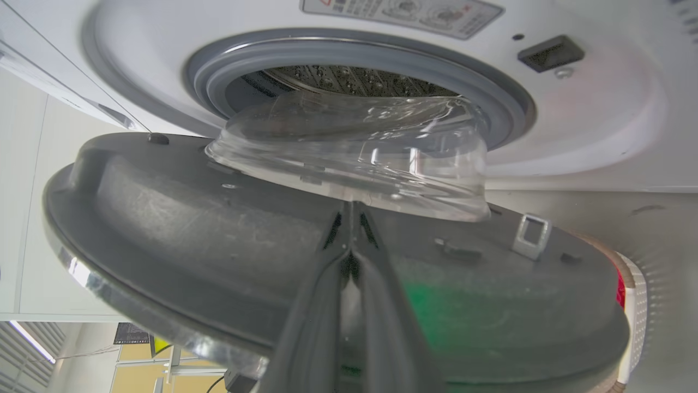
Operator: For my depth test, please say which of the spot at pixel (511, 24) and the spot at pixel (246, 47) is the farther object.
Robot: spot at pixel (246, 47)
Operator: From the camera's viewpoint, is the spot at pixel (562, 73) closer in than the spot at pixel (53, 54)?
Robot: yes
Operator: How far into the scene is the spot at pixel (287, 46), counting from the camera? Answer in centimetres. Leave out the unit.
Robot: 16.0
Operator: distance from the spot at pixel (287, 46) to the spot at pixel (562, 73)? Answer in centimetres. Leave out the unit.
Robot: 15.8
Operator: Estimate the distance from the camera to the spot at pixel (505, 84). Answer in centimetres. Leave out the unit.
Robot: 17.1
